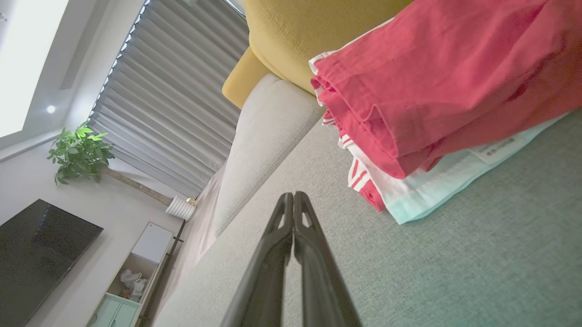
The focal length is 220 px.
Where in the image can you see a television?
(37, 245)

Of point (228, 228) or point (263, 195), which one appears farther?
point (228, 228)

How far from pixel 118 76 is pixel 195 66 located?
114.3 cm

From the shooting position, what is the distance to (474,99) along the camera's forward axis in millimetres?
109

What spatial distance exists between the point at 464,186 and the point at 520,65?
7.3 cm

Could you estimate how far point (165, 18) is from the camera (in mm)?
3028

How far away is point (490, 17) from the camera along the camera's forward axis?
0.14m

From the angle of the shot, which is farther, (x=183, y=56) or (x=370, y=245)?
(x=183, y=56)

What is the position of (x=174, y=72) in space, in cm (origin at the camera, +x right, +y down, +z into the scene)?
(-175.6, -164.0, 333.4)

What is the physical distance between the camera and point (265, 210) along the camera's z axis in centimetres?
35.4

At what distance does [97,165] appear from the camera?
9.803ft

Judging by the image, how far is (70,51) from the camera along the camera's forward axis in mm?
2616

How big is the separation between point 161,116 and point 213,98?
35.00 inches

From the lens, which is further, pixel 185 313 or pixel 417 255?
pixel 185 313

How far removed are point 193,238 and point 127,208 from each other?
1.32m

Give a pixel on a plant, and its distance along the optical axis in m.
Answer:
(79, 155), 2.794 m

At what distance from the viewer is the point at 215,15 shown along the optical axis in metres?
3.09

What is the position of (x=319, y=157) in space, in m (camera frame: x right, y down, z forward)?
(0.039, -0.033, 0.310)

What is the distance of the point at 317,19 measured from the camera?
44.0 centimetres
